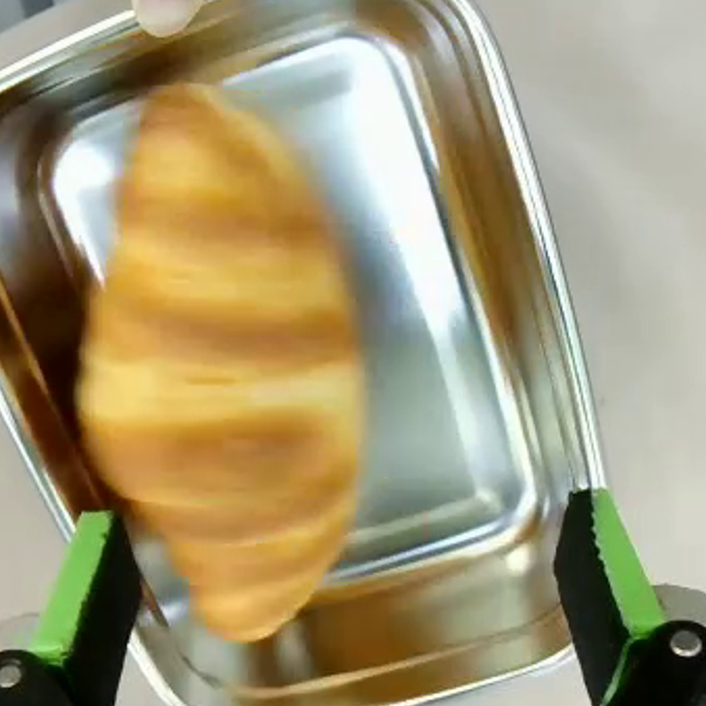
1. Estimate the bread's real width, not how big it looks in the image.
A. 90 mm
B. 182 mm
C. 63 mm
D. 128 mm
C
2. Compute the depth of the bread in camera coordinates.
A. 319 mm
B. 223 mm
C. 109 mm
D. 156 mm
D
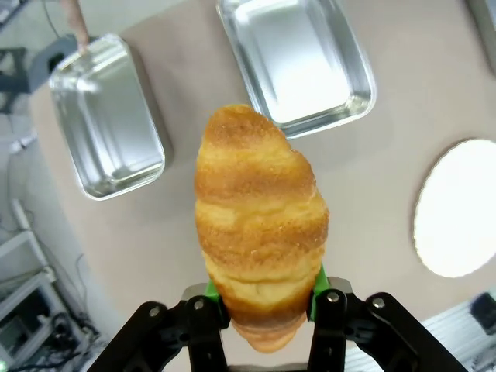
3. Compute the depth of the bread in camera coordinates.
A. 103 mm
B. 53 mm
A
